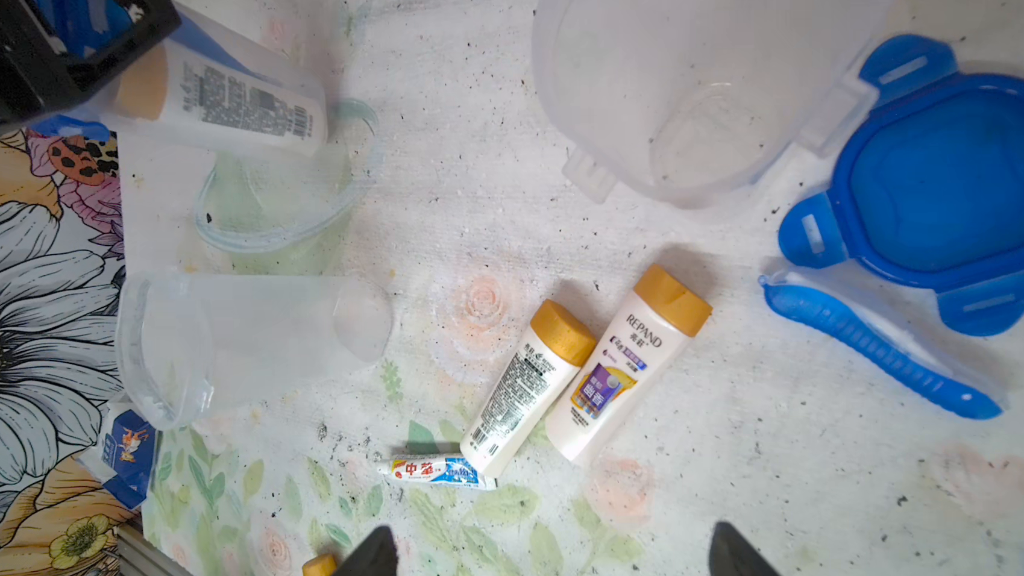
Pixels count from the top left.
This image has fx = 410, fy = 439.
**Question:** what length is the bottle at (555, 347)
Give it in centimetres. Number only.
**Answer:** 12.1

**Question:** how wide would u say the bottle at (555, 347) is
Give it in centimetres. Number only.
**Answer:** 3.5

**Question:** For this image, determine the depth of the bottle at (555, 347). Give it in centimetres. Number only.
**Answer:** 25.2

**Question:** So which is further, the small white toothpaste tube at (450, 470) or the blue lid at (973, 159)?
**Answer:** small white toothpaste tube

